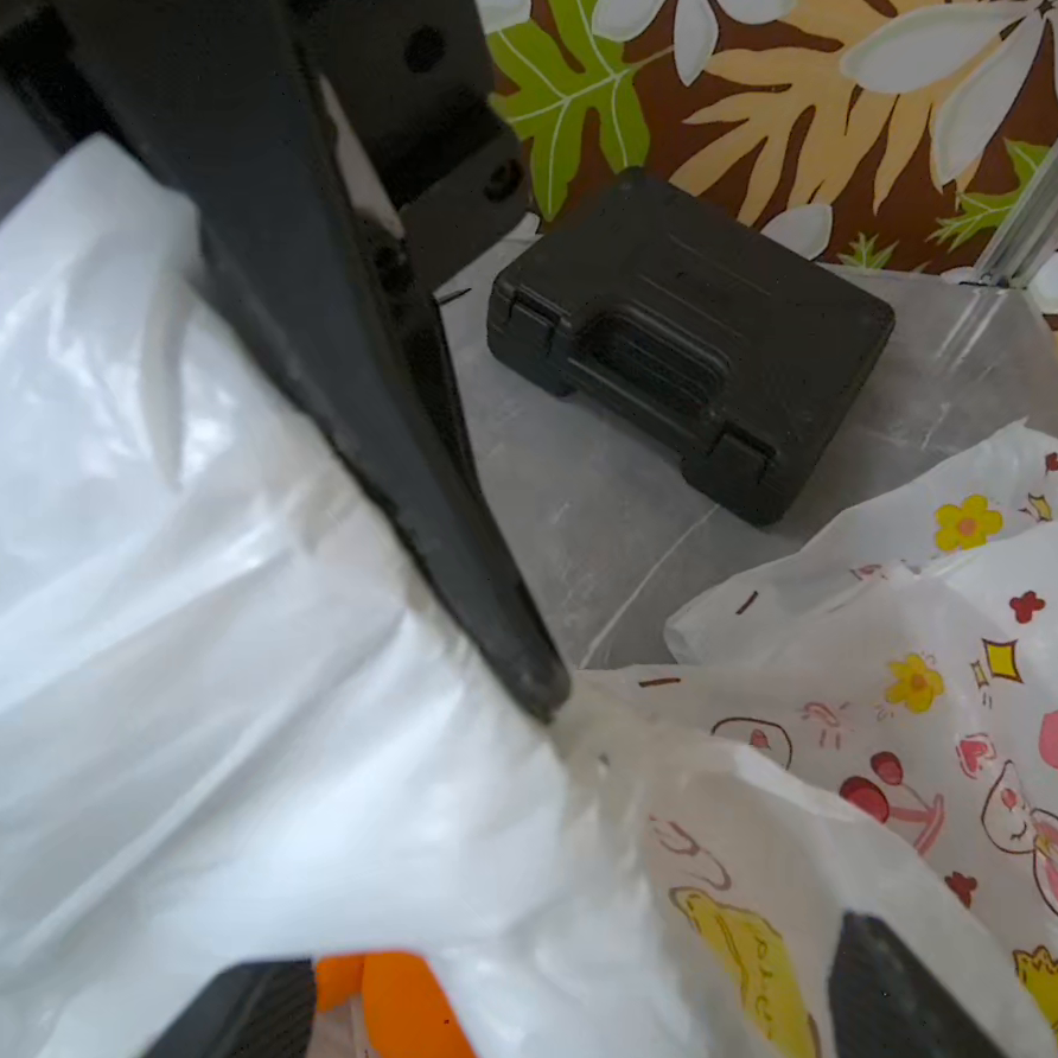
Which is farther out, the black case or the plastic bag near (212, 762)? the black case
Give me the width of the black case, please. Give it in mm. 226 millimeters
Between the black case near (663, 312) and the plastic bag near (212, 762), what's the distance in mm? 471 millimeters
